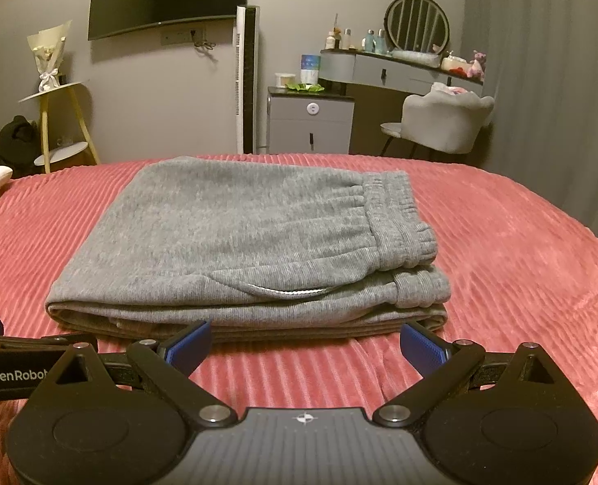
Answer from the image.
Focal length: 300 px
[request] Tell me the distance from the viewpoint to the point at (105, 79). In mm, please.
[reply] roughly 1491 millimeters
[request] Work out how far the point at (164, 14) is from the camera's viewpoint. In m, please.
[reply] roughly 1.302 meters
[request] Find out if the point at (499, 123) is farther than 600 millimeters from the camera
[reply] yes
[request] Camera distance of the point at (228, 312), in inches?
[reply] roughly 8.1 inches
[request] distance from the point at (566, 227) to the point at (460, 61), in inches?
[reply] roughly 62.4 inches
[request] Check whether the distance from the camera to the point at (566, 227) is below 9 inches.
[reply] no
